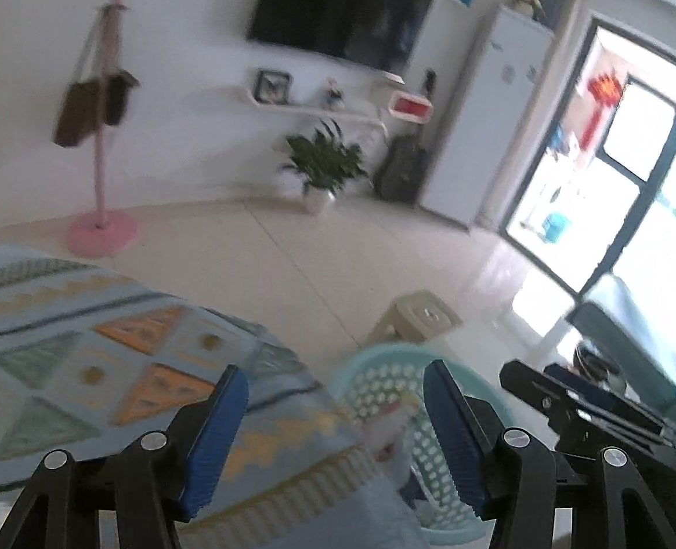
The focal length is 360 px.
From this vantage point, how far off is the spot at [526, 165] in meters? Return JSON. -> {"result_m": 2.50}
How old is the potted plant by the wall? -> The photo can't tell me that.
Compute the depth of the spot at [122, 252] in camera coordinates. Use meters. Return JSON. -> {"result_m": 1.33}
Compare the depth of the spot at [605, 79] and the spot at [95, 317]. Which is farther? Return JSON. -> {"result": "spot at [605, 79]"}
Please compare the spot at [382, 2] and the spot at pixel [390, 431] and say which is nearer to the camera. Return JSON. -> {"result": "spot at pixel [390, 431]"}
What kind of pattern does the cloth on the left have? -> It has a geometric pattern with triangles and stripes in orange, green and yellow on a grayish-blue background.
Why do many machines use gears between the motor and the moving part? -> Gears can trade speed for turning force, so a small fast motor can move a heavier load.
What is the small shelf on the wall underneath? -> The small shelf is underneath the dark screen mounted on the wall.
